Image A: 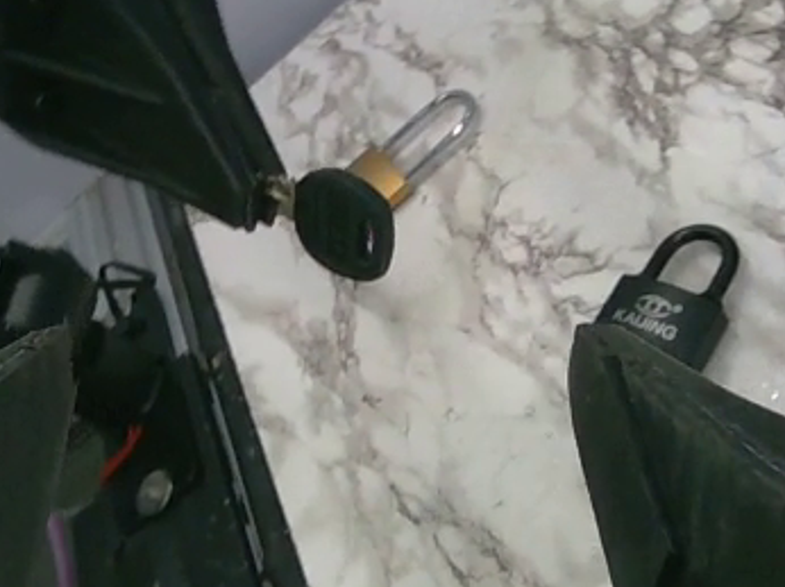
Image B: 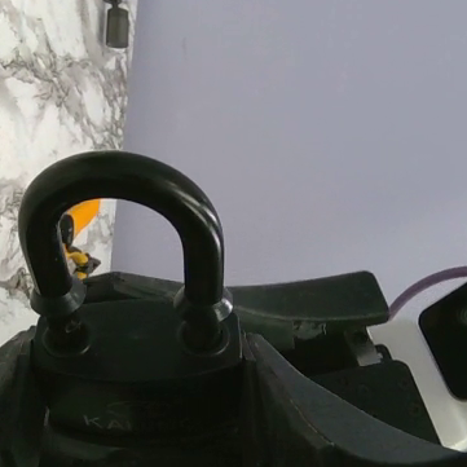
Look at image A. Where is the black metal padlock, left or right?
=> right
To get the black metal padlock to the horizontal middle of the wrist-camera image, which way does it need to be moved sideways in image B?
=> right
